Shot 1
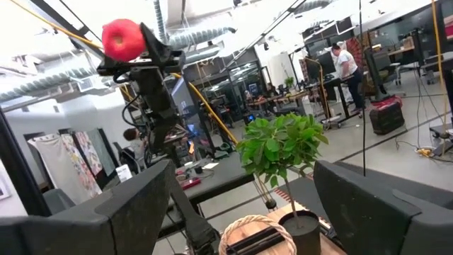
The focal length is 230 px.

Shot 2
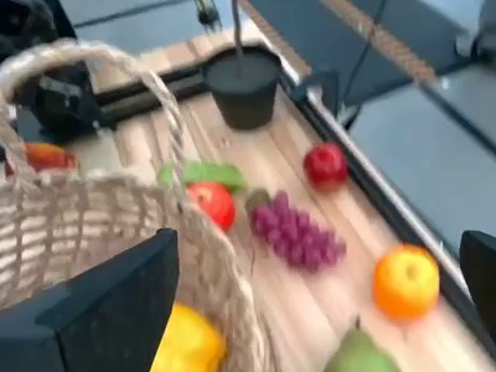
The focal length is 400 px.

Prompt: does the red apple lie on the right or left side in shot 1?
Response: Left

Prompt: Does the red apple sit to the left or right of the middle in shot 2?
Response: Right

